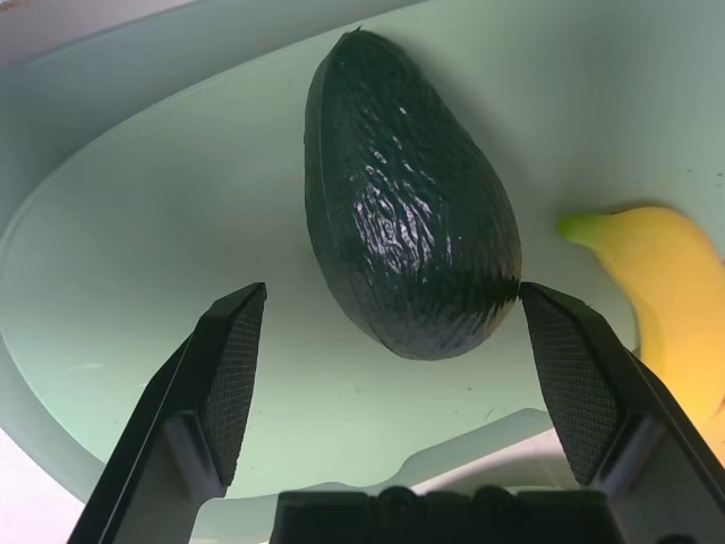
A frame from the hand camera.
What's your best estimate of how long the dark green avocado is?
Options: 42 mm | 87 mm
87 mm
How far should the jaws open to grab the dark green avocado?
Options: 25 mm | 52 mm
52 mm
